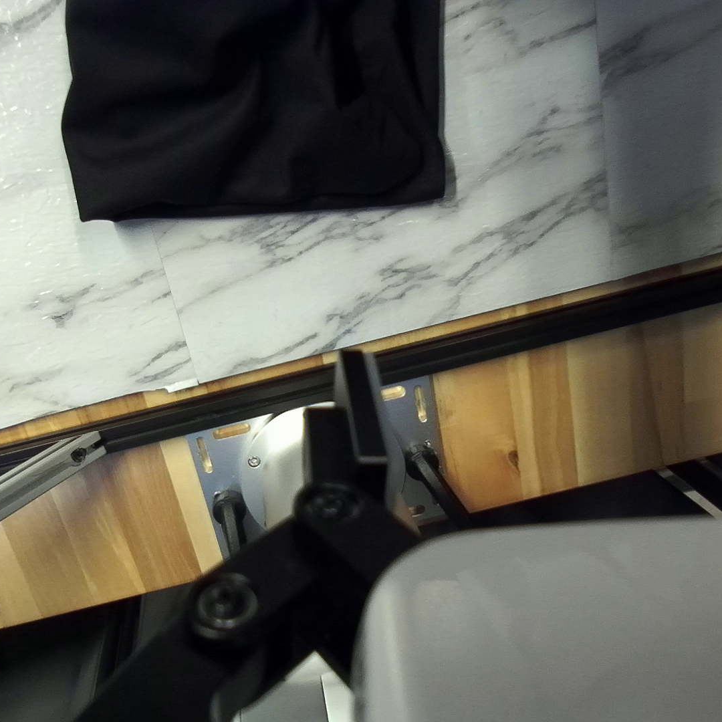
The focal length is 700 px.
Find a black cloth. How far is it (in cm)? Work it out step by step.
Position in the image: (257, 103)
Opposite edges: (65, 109), (439, 109)
Size in the image = 439 − 65 = 374 px
Actual size ≈ 23.4 cm
Depth = focal length × actual size / size in the image = 700 × 23.4 / 374 = 43.8 cm
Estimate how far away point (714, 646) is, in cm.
6.6
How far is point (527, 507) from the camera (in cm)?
58.2
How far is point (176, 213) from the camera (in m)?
0.458
